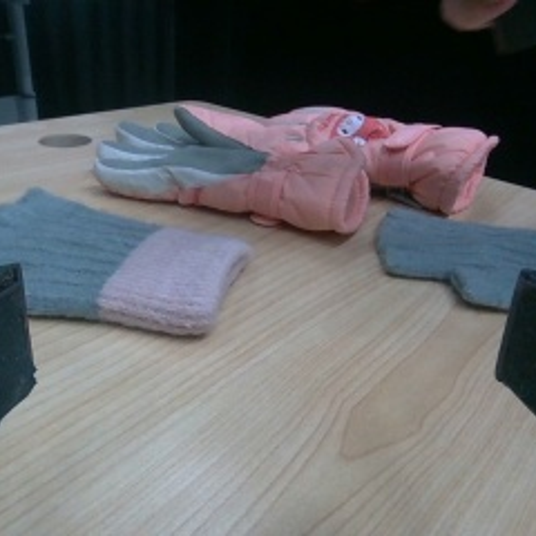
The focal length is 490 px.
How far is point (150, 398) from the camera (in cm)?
18.1
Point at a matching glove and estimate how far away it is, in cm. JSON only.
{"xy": [121, 271], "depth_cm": 23.3}
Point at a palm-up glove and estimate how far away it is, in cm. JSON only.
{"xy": [307, 188], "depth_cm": 28.9}
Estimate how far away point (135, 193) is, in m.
0.338
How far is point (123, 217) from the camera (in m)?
0.292
